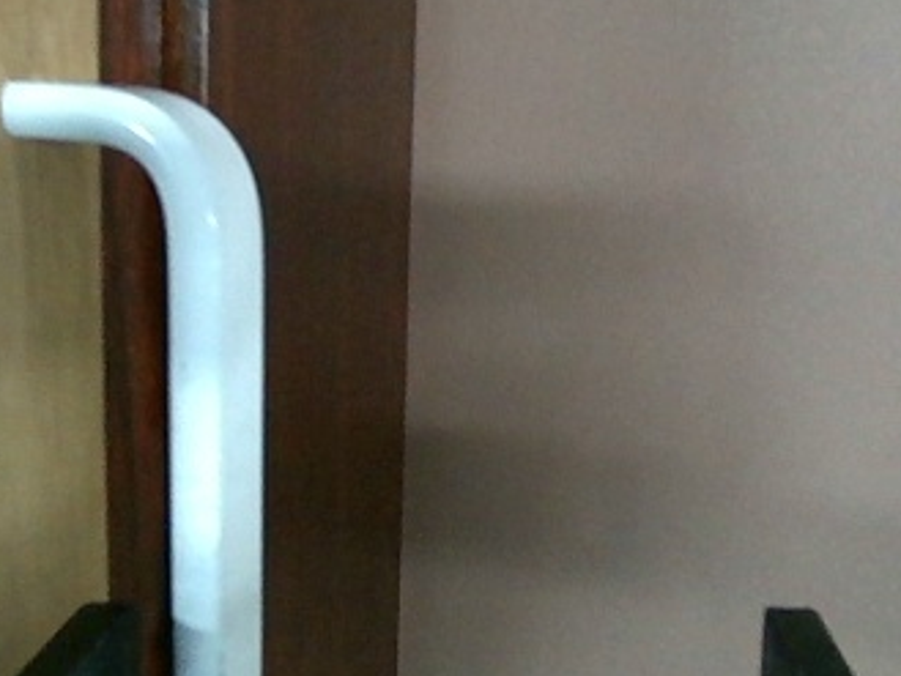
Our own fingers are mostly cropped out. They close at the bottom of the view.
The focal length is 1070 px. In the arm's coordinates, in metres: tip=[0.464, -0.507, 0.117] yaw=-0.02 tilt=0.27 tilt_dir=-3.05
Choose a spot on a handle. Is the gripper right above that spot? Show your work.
Handle: at (212, 466)
Going straight down, the gripper lands at: (602, 437)
Offset right in the picture ≈ -0.022 m
Offset up in the picture ≈ 0.040 m (measured parallel to the ground, though from here the point appears below the landing spot)
Picture right, in the arm's axes = (cos(yaw), sin(yaw)) = (cos(-0.02), sin(-0.02)) = (1.000, -0.020)
Picture up, in the arm's axes = (-sin(yaw), cos(yaw)) = (0.020, 1.000)
Move = offset right × picture right + offset up × picture up = -0.022 × (1.000, -0.020) + 0.040 × (0.020, 1.000) = (-0.021, 0.040) m
Goal = tip + move = (0.464, -0.507) + (-0.021, 0.040) = (0.443, -0.467) m
Length of the move = √((-0.021)² + 0.040²) = 0.045 m
Lined up (within 0.02 m)? 0.045 ≥ 0.02, so no
